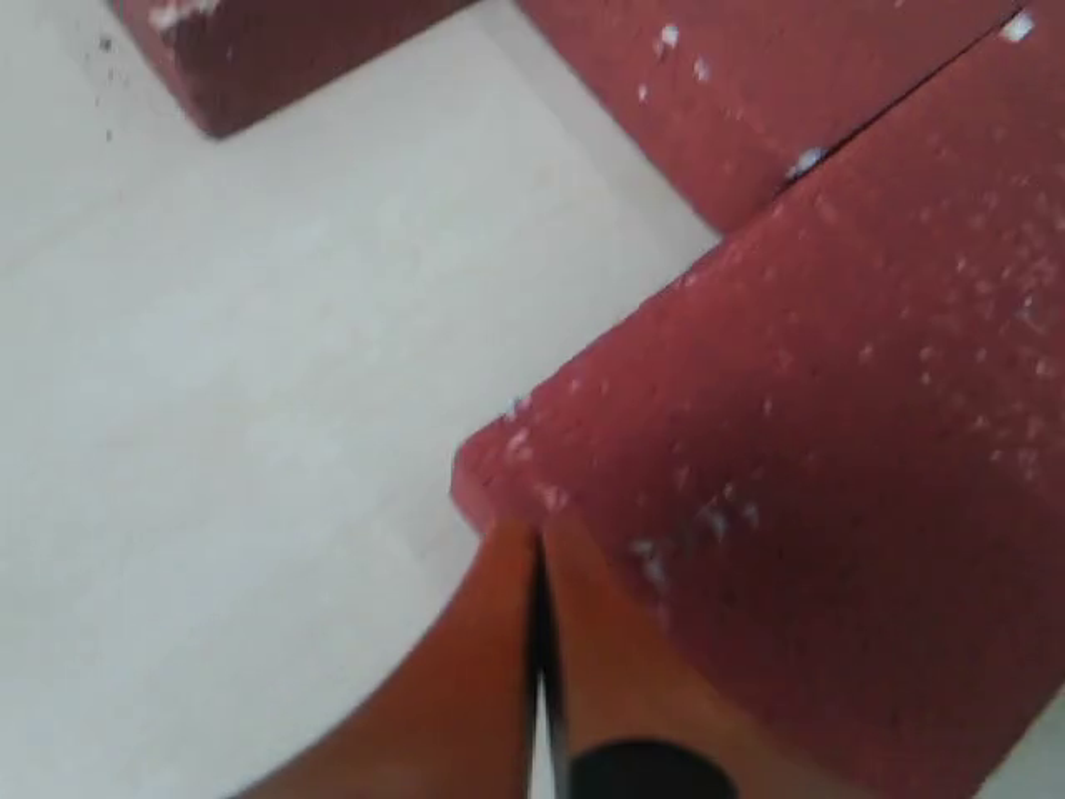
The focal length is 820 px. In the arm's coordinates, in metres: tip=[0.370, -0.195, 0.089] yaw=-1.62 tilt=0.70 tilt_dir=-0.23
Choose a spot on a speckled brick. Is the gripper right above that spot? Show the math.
Speckled brick: at (807, 450)
Going straight down, the gripper lands at: (476, 607)
Error right in the picture ≈ 0.065 m
Error up in the picture ≈ 0.030 m
Picture right, in the arm's axes = (cos(yaw), sin(yaw)) = (cos(-1.62), sin(-1.62)) = (-0.049, -0.999)
Picture up, in the arm's axes = (-sin(yaw), cos(yaw)) = (0.999, -0.049)
Move = error right × picture right + error up × picture up = 0.065 × (-0.049, -0.999) + 0.030 × (0.999, -0.049) = (0.027, -0.066) m
Target = tip + move = (0.370, -0.195) + (0.027, -0.066) = (0.397, -0.261) m
Length of the move = √(0.027² + (-0.066)²) = 0.071 m
Lined up (within 0.02 m)? 0.071 ≥ 0.02, so no
